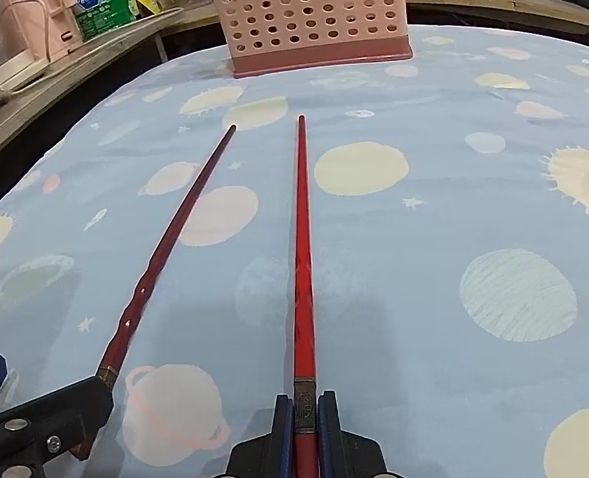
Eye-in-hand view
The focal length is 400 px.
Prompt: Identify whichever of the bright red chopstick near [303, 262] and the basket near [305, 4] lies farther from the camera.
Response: the basket

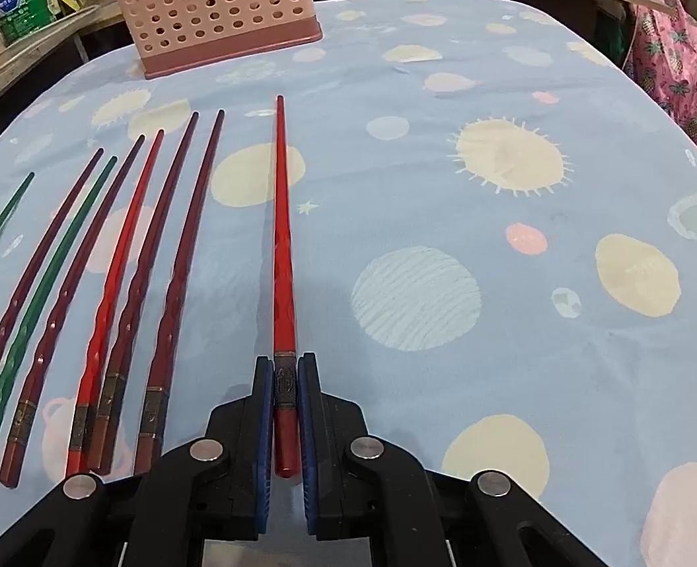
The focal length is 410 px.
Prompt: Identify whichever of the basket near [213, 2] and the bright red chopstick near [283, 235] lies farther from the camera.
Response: the basket

